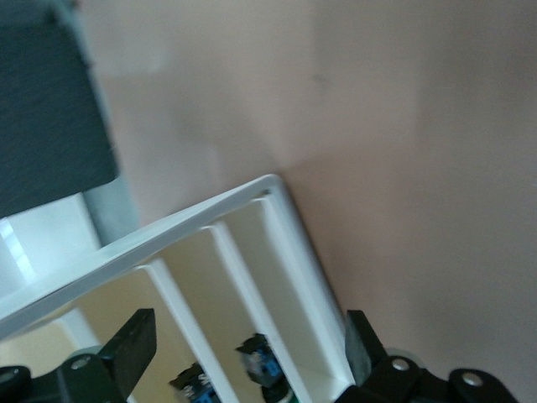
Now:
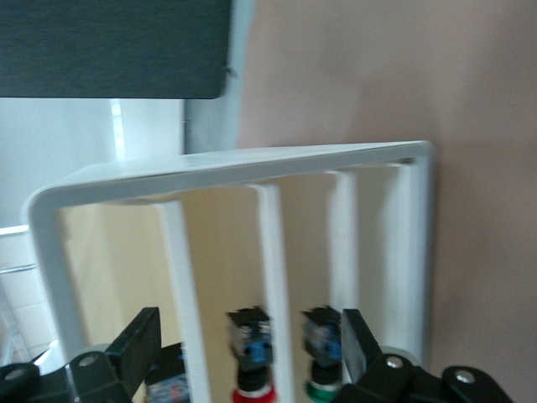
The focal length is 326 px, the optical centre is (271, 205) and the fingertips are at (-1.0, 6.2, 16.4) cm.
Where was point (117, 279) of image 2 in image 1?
out of view
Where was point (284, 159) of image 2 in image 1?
[157, 236]
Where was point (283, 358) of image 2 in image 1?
[228, 398]
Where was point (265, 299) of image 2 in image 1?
[197, 354]
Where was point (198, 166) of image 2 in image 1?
[85, 271]
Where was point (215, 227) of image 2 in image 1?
[123, 314]
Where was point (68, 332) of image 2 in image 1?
out of view
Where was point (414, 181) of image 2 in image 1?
[276, 206]
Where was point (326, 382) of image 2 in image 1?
[279, 398]
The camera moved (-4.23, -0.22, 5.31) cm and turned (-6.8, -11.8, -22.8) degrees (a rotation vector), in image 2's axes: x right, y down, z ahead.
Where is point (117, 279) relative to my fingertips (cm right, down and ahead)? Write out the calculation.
Match in image 1: out of view, so can't triangulate
Depth by eye: about 22.3 cm
Right of the camera = (x - centre x) * depth / focal length = (117 - 271) * 22.3 / 326 = -10.5 cm
Down from the camera = (y - centre y) * depth / focal length = (279 - 205) * 22.3 / 326 = 5.1 cm
From the fingertips = (right, down, depth) - fingertips = (-10.5, 5.1, 22.3) - (-1.0, 6.2, 16.4) = (-9.5, -1.1, 5.9) cm
Would the fingertips close on that exact spot? no
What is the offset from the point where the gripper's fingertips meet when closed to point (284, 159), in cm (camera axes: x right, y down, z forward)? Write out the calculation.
Match in image 1: (157, 236)
Lens distortion: small
Without the rotation = (157, 236) rotated by (6.8, 11.8, 22.8) degrees = (231, 166)
Disparity in x = 231 - 284 = -53 px
Pixels from centre = 231 - 271 = -40 px
Depth = (focal length * move right - pixels from centre * move ahead) / disparity = (326 * (-4.23) - (-40) * 5.31) / (-53) = (-1378.98 - (-212.4)) / (-53) = -1166.58 / (-53) = 22.0 cm
Right of the camera = (x - centre x) * depth / focal length = (284 - 271) * 22.0 / 326 = 0.9 cm
Down from the camera = (y - centre y) * depth / focal length = (159 - 205) * 22.0 / 326 = -3.1 cm
From the fingertips = (right, down, depth) - fingertips = (0.9, -3.1, 22.0) - (-1.0, 6.2, 16.4) = (1.9, -9.3, 5.6) cm
Would the fingertips close on that exact spot? no
